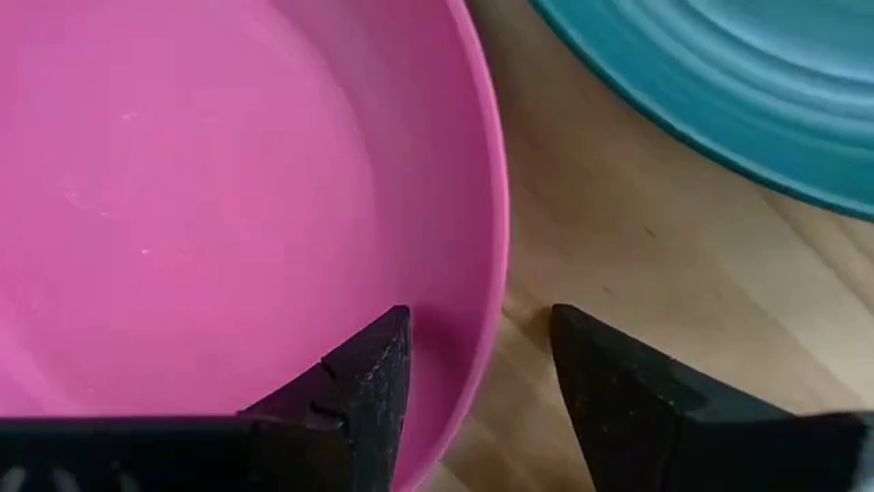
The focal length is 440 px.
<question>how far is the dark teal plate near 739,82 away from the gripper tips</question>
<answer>Distance is 7.2 centimetres.</answer>
